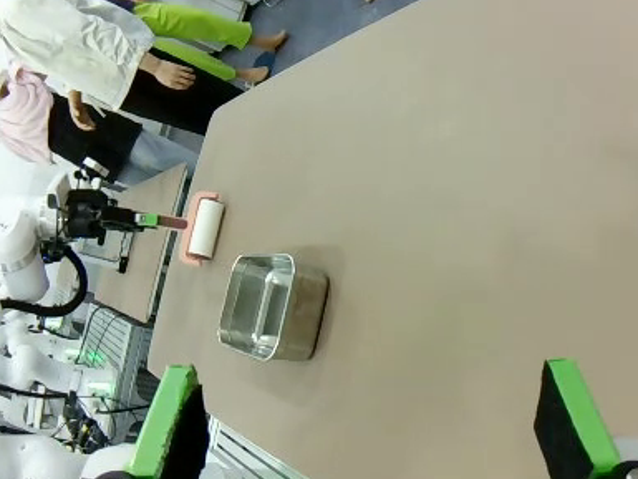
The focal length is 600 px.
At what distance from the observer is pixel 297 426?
2.241 ft

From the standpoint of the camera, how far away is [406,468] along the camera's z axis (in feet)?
1.68

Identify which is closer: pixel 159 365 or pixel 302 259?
pixel 302 259

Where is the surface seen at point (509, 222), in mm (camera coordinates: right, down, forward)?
(162, -14, 493)

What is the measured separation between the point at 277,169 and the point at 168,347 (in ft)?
1.47

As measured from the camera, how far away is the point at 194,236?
1.06m

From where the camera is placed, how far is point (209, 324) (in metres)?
0.99

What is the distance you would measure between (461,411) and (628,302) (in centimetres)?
17.4

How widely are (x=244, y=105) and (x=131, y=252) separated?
156.0cm

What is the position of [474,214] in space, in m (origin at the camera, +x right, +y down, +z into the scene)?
(0.141, -0.022, 0.532)

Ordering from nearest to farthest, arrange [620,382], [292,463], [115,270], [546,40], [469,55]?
[620,382], [546,40], [469,55], [292,463], [115,270]

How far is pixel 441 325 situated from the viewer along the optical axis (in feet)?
1.74

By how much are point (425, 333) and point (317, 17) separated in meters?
3.12

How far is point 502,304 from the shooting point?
47.3 centimetres

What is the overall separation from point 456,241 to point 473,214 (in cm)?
3.0

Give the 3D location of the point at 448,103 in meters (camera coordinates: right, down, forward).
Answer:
(0.135, -0.143, 0.610)

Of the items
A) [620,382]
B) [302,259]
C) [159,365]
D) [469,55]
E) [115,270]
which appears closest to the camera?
[620,382]

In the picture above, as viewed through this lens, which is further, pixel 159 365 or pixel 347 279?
pixel 159 365

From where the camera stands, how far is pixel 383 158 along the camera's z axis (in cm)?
68.7

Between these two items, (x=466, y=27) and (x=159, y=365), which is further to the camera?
(x=159, y=365)

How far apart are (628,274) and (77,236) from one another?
0.96 metres

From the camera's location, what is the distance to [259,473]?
101.0cm

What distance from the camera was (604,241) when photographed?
0.40 meters
